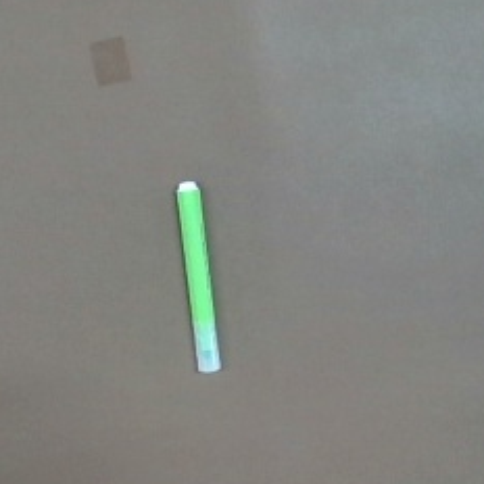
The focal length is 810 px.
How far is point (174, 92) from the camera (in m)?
0.55
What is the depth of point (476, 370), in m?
0.57
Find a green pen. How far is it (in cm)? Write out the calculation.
Position in the image: (186, 192)
Endpoints: (187, 181), (209, 372)
Apparent size = √((209 - 187)² + (372 - 181)²) = 192 px
Real size ≈ 13.4 cm
Distance = focal length × real size / apparent size = 810 × 13.4 / 192 = 56.5 cm
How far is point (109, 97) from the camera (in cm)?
55.5
